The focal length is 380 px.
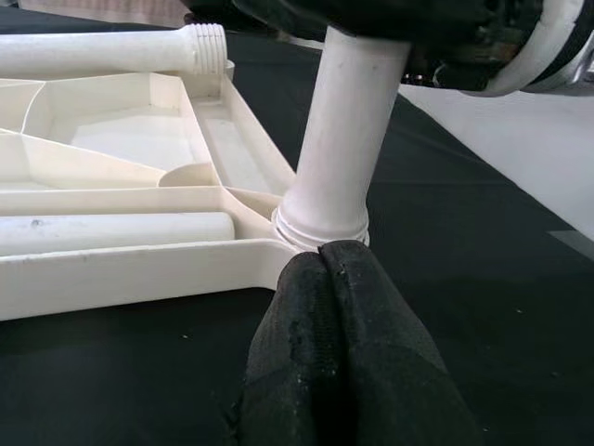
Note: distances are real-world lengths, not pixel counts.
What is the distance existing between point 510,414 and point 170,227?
0.623 ft

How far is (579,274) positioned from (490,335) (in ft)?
0.421

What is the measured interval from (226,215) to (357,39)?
0.108 m

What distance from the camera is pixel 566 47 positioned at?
0.463ft

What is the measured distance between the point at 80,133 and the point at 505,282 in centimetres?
33.8

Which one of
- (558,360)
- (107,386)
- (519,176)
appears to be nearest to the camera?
(107,386)

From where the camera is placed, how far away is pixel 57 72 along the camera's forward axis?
0.317 meters

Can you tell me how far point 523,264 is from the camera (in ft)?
0.956

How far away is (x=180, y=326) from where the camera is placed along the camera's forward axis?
18.4 cm

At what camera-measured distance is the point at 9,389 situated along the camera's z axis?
14.9 centimetres

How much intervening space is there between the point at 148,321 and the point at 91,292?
0.100 ft

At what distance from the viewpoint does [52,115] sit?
295mm

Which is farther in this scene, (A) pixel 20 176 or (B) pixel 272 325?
(A) pixel 20 176

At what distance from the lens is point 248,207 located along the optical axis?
0.209 metres

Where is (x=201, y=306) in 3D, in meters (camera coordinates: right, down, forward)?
(-0.052, 0.041, 0.197)

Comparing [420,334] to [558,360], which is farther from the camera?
[558,360]

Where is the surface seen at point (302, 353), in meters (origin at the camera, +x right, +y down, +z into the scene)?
(0.000, 0.021, 0.062)

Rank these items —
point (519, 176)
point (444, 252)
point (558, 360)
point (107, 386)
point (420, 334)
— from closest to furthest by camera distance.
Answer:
point (420, 334)
point (107, 386)
point (558, 360)
point (444, 252)
point (519, 176)

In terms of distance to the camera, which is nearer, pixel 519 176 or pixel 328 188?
pixel 328 188

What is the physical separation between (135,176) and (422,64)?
0.533 feet

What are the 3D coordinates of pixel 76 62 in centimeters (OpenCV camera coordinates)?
(-19.3, -14.1, 31.9)

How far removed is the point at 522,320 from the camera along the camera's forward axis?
0.240m

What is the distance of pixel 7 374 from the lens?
0.153 m
